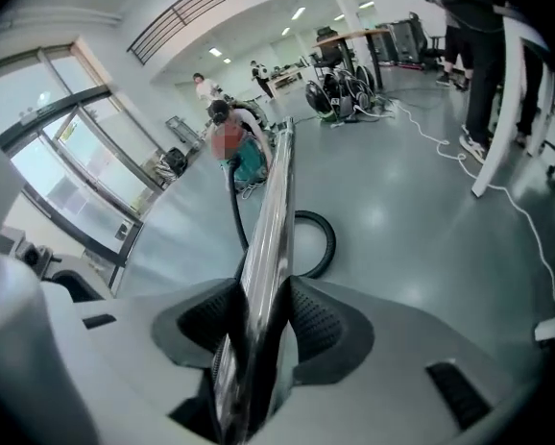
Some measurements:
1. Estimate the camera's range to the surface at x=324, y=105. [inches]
I'd estimate 41.0 inches.
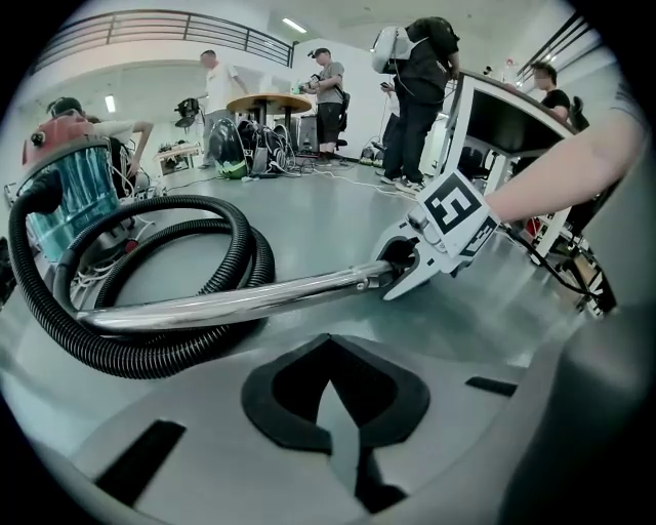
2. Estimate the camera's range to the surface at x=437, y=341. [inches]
I'd estimate 7.7 inches.
